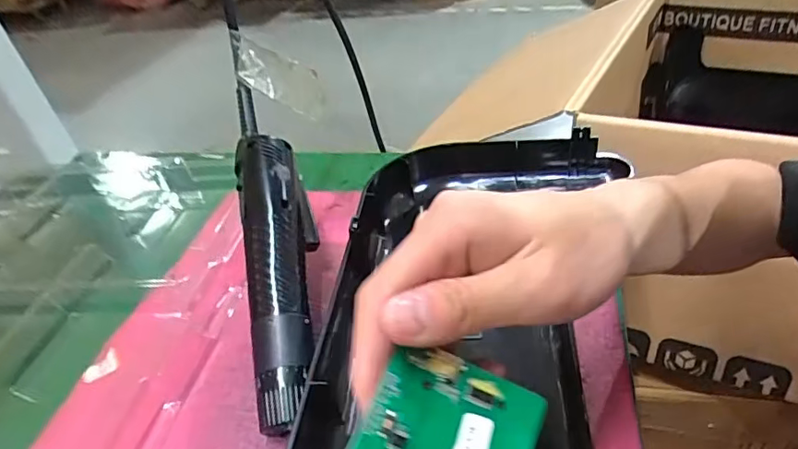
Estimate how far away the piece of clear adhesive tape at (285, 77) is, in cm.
36.6
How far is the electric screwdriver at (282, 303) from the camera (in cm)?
32.8
